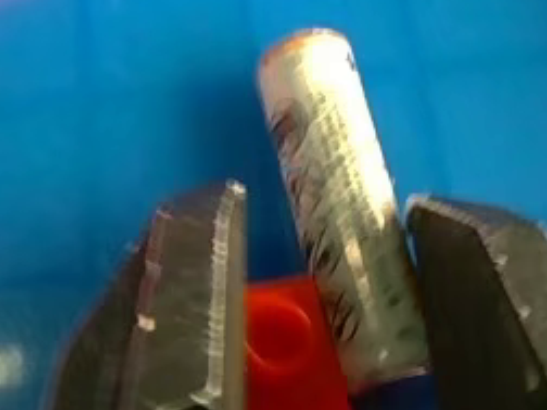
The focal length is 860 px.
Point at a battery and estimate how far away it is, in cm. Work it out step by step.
Pixel: (317, 116)
Edge pixels: (296, 35), (391, 378)
Span in the image = √((391 − 296)² + (378 − 35)²) = 356 px
Physical span ≈ 4.6 cm
Depth = focal length × physical span / span in the image = 860 × 4.6 / 356 = 11.1 cm
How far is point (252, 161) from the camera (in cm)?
12.0
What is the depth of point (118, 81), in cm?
12.3
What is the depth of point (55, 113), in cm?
12.1
